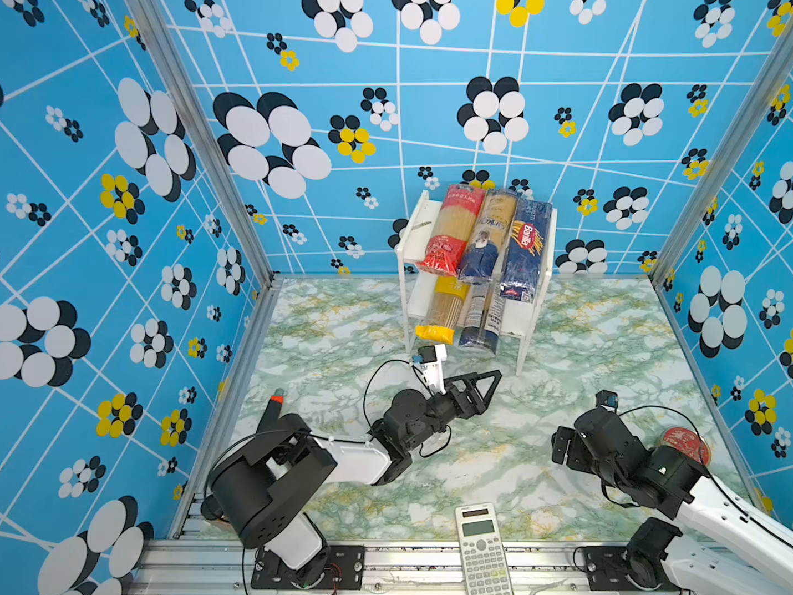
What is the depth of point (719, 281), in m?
1.00
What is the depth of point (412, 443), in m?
0.70
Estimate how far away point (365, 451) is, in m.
0.60
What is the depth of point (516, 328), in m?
0.90
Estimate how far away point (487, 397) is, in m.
0.72
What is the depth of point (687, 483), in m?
0.53
